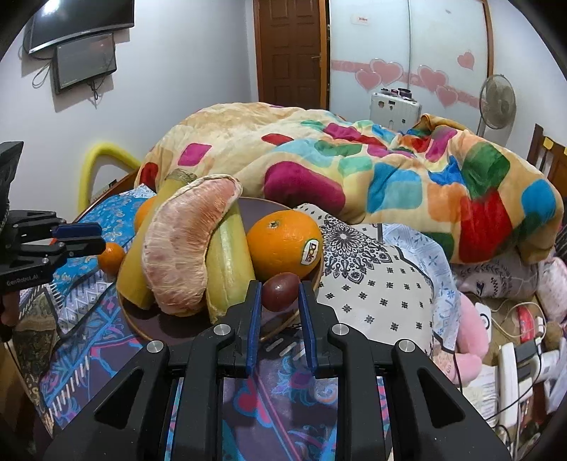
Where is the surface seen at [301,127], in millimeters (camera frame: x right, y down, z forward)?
(82, -365, 677)

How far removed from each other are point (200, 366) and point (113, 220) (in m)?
0.310

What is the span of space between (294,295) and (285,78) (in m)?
2.695

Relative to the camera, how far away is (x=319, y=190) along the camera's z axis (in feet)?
1.205

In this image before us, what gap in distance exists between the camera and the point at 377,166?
0.412 meters

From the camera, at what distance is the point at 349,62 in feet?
4.361

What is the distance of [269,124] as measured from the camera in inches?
28.22

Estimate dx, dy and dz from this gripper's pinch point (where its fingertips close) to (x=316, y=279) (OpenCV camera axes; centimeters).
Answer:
(2.8, -0.3, 3.1)

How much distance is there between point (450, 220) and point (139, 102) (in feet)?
5.498

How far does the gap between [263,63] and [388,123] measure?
1.752 meters

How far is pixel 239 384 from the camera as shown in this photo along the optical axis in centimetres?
12.0

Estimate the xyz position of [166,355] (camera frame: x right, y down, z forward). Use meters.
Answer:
(-0.038, 0.042, 0.060)

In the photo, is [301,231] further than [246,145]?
No

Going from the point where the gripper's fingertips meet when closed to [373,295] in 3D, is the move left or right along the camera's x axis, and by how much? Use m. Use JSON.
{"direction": "right", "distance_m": 0.078}

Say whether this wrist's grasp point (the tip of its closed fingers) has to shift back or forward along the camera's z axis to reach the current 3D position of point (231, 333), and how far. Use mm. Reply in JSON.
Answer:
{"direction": "back", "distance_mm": 56}

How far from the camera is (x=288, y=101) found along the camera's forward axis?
7.418 ft

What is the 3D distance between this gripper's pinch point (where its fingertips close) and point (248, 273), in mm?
24

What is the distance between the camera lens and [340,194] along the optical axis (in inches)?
14.76

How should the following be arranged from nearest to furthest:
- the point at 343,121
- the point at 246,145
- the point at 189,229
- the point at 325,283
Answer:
the point at 189,229 → the point at 325,283 → the point at 246,145 → the point at 343,121

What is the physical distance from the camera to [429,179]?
39.2 centimetres

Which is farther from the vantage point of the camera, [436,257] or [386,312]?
[436,257]

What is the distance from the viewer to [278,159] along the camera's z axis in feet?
1.315

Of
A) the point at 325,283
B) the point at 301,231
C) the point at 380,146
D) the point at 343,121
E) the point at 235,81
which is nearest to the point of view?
the point at 301,231

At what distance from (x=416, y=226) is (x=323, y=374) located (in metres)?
0.372

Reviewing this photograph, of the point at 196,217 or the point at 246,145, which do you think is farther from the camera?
the point at 246,145

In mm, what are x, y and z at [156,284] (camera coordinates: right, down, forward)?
(-72, 29, 114)

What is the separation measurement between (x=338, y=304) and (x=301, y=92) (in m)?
2.601
